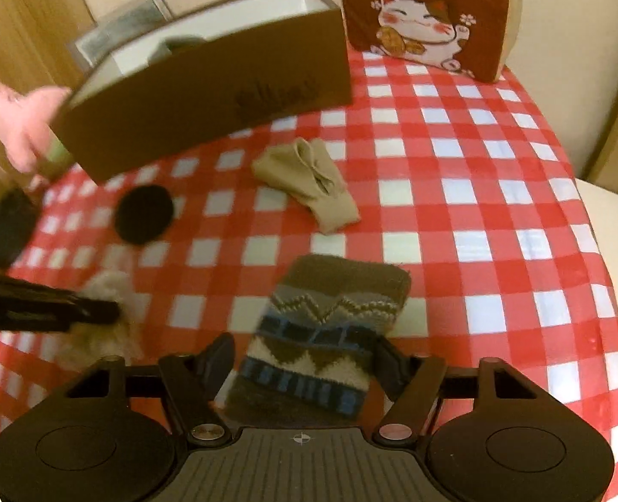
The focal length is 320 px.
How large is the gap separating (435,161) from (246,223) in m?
0.179

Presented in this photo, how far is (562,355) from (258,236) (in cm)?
25.1

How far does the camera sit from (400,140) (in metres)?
0.290

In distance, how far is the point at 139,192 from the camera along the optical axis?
31.5 cm

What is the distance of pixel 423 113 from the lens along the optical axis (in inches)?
12.10

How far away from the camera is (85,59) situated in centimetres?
41.5

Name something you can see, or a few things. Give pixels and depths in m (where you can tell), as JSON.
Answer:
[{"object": "lucky cat", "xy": [422, 15], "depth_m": 0.303}, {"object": "beige sock", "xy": [311, 182], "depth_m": 0.257}, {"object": "brown cardboard box", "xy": [208, 96], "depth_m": 0.294}, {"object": "brown knitted patterned sock", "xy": [336, 305]}]

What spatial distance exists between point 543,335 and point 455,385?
0.480 ft

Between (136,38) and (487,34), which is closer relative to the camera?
(487,34)

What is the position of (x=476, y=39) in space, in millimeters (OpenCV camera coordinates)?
(202, -256, 282)

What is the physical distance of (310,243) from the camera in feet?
0.808

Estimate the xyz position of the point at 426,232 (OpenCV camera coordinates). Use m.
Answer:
(0.090, -0.015, 0.233)

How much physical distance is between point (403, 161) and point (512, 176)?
105mm

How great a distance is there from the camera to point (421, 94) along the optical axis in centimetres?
32.7

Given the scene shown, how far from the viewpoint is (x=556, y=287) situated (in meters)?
0.183

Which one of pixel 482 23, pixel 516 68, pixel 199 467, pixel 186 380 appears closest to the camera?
pixel 199 467

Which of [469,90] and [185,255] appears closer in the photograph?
[185,255]

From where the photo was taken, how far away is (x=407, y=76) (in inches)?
13.89
